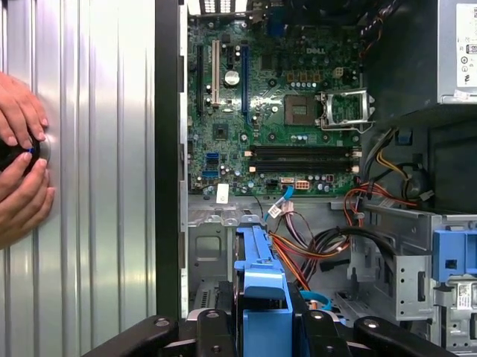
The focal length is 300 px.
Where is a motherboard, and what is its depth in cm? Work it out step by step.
Position in the image: (257, 140)
Opposite edges: (272, 194), (274, 35)
Size in the image = √((274 - 272)² + (194 - 35)²) = 159 px
Real size ≈ 22.0 cm
Depth = focal length × real size / size in the image = 300 × 22.0 / 159 = 41.5 cm
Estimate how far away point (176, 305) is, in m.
0.250
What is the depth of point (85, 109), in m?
0.413
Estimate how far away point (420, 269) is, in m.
0.271
